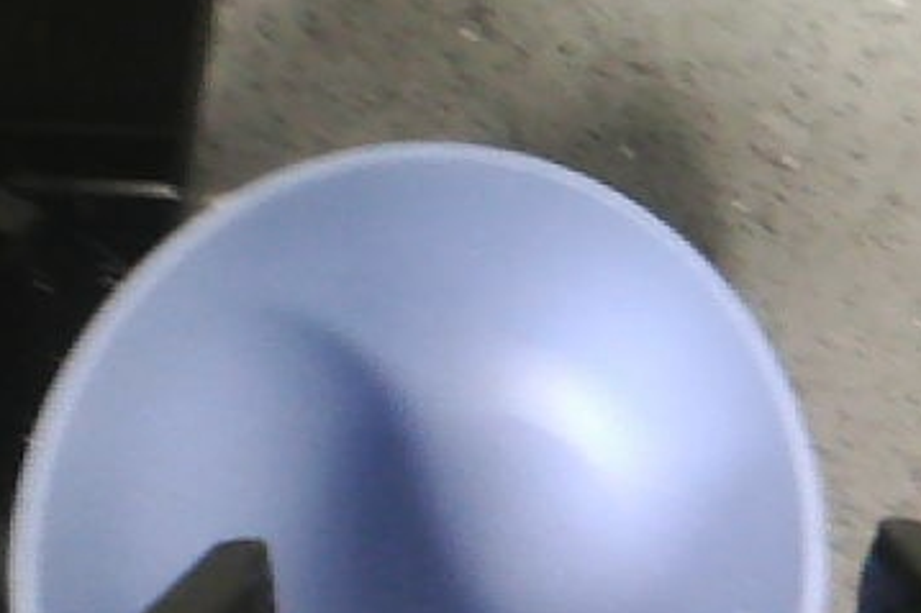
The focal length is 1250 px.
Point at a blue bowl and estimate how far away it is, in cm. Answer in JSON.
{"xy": [496, 416], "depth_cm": 29.1}
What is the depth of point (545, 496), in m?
0.288
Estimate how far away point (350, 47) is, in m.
0.340
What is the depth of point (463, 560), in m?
0.287
